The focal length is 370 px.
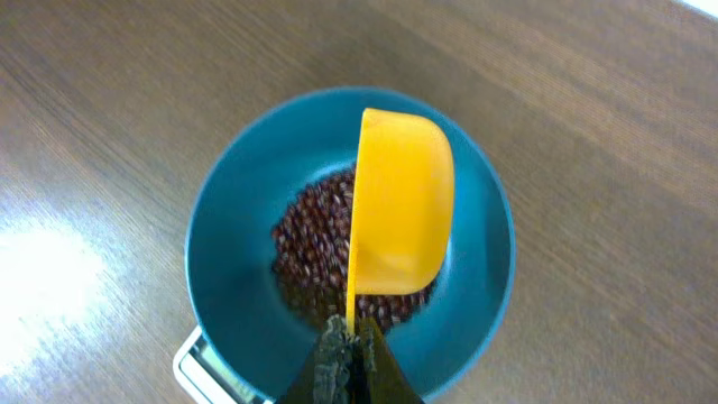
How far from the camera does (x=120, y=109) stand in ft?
1.132

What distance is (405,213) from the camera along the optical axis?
0.333ft

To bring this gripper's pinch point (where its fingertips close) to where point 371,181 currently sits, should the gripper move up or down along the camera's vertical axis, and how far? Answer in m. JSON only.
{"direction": "up", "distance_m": 0.040}

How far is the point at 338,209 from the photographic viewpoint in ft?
0.813

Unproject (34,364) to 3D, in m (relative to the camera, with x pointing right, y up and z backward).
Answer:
(-0.264, -0.134, -0.297)

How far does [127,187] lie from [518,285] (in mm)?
337

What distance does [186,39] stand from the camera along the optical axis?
0.354 metres

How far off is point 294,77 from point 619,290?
30.7 centimetres

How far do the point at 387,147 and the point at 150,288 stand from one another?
27.9cm

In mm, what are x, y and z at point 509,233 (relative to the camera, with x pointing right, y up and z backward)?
(73, -16, -172)

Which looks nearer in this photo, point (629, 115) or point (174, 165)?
point (629, 115)

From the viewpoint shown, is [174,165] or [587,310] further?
[174,165]

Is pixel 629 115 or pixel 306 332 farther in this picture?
pixel 629 115

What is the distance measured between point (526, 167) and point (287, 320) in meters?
0.210

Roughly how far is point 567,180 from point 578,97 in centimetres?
7.1

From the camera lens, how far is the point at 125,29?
36.8cm

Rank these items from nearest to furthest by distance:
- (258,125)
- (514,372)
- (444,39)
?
(258,125), (514,372), (444,39)

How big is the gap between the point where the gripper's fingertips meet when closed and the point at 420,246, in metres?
0.030

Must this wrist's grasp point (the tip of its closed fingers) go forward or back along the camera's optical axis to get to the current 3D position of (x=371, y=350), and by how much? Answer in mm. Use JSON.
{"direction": "back", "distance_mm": 23}

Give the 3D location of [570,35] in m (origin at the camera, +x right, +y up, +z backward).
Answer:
(0.181, 0.140, -0.305)

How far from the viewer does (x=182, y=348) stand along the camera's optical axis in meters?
0.268

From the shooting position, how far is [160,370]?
282 millimetres

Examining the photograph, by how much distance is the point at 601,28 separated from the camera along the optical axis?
30.3 centimetres

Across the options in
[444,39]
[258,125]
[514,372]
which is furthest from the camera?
[444,39]

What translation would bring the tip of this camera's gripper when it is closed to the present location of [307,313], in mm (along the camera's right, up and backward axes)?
(-30, -37, -137)

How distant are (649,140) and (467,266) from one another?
0.625ft

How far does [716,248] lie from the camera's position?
254mm
